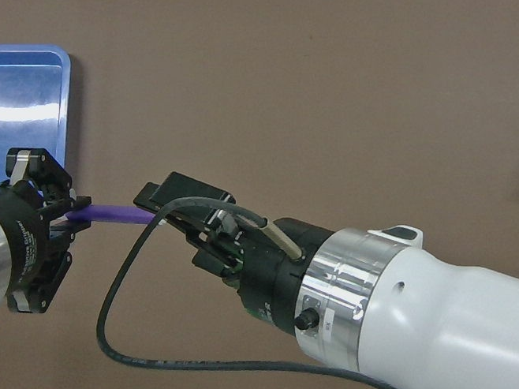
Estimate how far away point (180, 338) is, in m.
0.832
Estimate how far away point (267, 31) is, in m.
0.910
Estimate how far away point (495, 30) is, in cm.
92.0
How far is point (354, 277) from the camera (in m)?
0.322
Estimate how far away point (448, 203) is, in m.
0.867
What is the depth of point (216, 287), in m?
0.849
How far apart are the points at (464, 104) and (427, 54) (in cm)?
10.4
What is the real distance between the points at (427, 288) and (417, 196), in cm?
57.4
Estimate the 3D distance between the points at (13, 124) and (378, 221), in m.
0.607
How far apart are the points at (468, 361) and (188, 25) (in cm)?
75.5
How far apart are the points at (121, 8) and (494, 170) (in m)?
0.675
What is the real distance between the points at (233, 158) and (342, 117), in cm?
19.0
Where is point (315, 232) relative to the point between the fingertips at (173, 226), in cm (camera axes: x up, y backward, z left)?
1.3, 10.1, -12.3
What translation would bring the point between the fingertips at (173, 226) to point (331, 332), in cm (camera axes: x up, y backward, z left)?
-3.8, 15.0, -13.2
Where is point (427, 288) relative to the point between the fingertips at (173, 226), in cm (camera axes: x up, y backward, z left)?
-0.7, 16.7, -18.5
